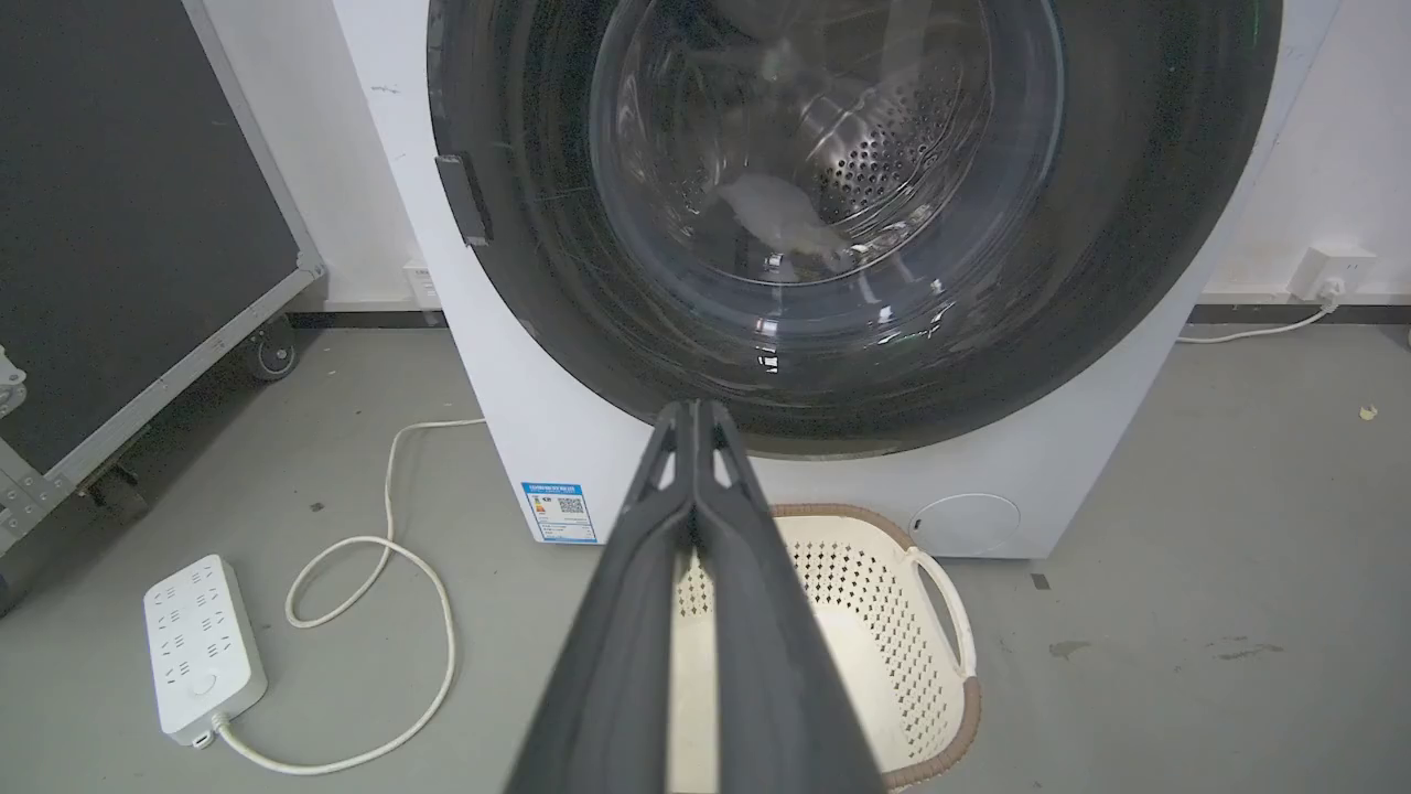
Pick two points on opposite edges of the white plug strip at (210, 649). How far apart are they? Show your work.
Physical size ≈ 11.7 cm
Edge pixels: (152, 667), (252, 637)
Size in pixels = √((252 − 152)² + (667 − 637)²) = 104 px
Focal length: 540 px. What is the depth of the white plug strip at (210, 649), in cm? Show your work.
Distance from the camera = focal length × physical size ÷ size in pixels = 540 × 11.7 ÷ 104 = 60.8 cm
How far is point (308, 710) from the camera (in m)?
0.563
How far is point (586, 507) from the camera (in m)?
0.619
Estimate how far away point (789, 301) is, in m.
0.480
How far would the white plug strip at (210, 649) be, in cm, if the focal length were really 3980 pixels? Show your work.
Distance from the camera = focal length × physical size ÷ size in pixels = 3980 × 11.7 ÷ 104 = 447.8 cm
